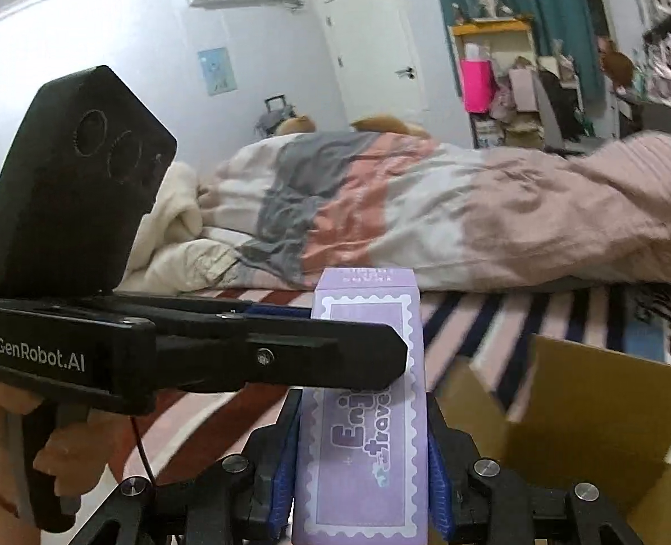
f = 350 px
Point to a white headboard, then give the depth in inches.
No white headboard in view
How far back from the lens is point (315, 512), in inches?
3.0 inches
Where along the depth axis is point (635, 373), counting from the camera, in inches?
5.8 inches
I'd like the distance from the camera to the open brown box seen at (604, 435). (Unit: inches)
6.4 inches
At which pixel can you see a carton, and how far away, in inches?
(363, 435), 3.5 inches
